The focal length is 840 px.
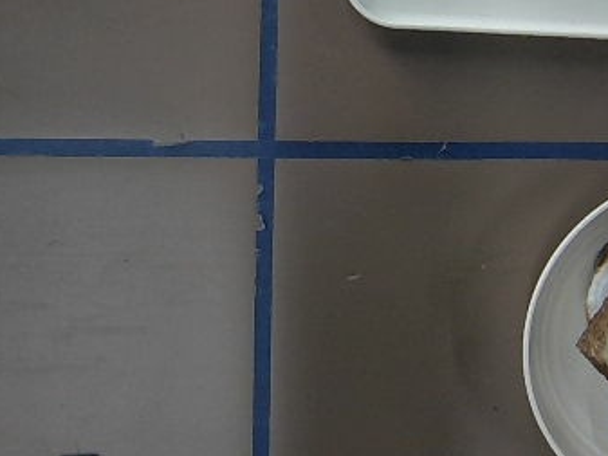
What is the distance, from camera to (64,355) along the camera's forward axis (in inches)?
19.11

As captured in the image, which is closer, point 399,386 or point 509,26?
point 509,26

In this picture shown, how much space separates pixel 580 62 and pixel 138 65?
250mm

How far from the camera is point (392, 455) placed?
501 millimetres

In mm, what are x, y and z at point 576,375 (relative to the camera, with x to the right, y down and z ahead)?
(157, 85, 492)

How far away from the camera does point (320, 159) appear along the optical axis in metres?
0.476

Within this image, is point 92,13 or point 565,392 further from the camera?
point 565,392

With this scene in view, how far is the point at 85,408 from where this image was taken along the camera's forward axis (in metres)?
0.490

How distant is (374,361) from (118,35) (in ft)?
0.780

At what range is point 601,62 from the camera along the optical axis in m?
0.475

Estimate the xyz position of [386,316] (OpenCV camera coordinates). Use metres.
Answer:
(0.048, 0.051, 0.490)

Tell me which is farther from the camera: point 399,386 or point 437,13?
point 399,386

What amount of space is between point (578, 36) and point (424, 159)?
108 millimetres

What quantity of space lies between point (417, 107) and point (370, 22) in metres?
0.055

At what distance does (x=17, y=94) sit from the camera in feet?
1.523

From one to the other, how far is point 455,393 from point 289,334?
10.3 cm

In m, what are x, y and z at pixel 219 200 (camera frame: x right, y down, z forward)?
(-0.048, -0.016, 0.477)

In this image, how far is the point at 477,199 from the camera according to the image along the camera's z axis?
483 millimetres

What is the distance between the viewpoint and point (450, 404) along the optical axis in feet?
1.637

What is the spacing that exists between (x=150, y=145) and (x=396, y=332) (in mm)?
178

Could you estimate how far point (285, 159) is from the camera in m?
0.475
